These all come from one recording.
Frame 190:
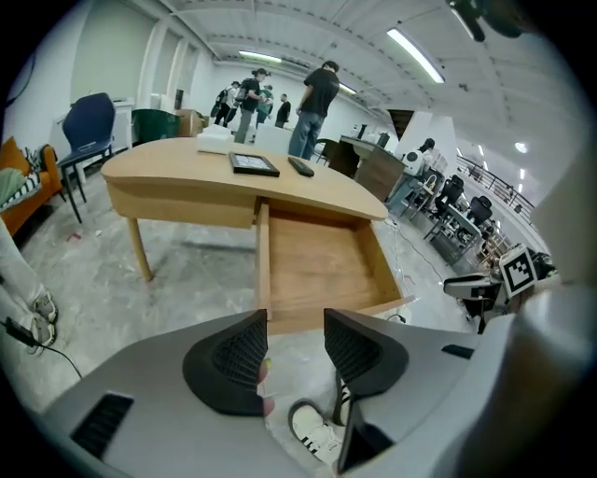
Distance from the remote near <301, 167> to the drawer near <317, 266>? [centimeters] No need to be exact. 30 cm
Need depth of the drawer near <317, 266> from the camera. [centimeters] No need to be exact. 34 cm
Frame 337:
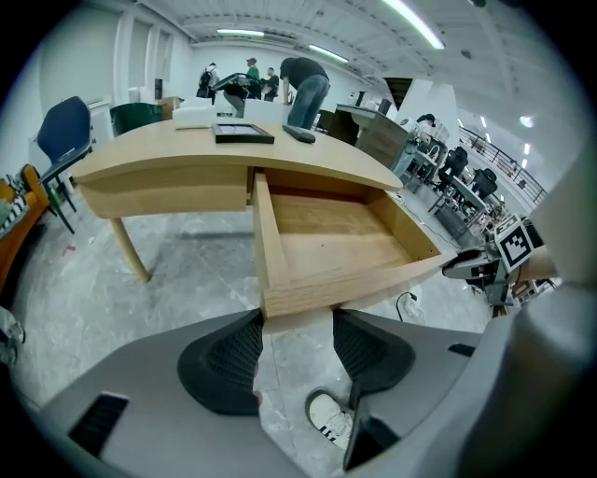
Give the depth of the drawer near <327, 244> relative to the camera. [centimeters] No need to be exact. 18 cm
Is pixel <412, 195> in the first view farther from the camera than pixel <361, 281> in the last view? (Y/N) Y
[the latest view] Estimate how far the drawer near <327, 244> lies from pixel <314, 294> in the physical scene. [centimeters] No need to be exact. 11 cm
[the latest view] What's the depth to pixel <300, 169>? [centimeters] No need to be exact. 22 cm
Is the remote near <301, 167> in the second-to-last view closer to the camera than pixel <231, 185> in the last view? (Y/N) N
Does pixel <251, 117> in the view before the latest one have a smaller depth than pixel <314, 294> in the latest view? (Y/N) N
